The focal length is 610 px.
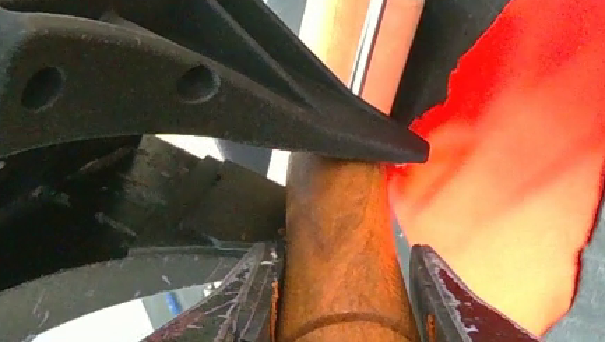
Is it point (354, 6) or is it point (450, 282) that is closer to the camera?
point (450, 282)

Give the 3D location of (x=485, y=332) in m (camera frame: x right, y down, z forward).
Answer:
(0.027, 0.024, 0.088)

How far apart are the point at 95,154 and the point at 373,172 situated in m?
0.072

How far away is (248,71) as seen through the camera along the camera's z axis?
5.97 inches

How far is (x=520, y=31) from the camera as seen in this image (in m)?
0.193

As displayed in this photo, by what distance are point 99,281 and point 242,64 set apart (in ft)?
0.197

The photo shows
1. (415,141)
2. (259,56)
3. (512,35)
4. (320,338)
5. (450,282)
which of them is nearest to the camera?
(320,338)

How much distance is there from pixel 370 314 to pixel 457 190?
138mm

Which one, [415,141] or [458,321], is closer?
[458,321]

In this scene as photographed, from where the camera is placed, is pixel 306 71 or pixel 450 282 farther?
pixel 306 71

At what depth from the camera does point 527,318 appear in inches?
8.44

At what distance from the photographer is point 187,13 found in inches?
5.84

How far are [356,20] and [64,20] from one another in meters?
0.115

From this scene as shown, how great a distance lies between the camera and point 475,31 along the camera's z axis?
21.0 centimetres

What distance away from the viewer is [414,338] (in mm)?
86

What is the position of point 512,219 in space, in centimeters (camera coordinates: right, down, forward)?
(7.6, 1.8, 21.1)

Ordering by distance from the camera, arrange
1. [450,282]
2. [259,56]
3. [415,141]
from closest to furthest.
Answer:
[450,282]
[259,56]
[415,141]

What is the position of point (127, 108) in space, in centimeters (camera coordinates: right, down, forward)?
(-3.0, -1.1, 11.1)

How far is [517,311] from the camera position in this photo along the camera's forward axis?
0.218 m

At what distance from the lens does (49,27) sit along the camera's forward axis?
89mm

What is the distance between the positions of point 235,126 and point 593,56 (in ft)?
0.375

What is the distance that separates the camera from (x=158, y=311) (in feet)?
1.648

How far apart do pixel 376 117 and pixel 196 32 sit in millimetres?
52
